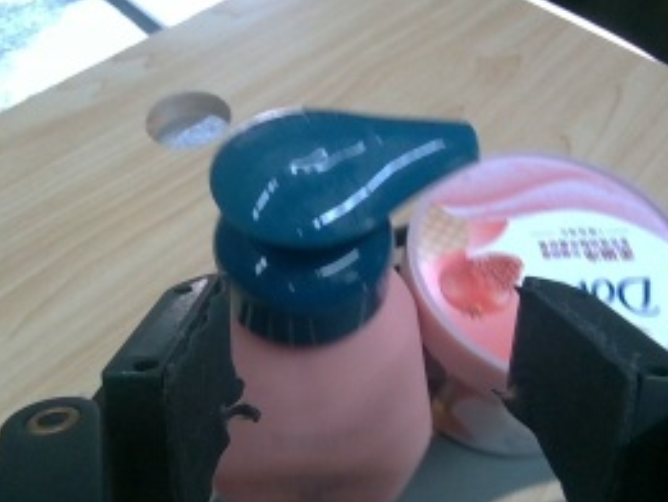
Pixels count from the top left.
What's the camera's distance to the pink-lidded tub?
=> Somewhere near 0.192 m.
Checking: how far is the blue teardrop cap at (316, 170) from my camera right now?
=> About 0.099 m from the camera.
In the real world, how long is the blue teardrop cap at (316, 170)?
=> Estimated 0.042 m.
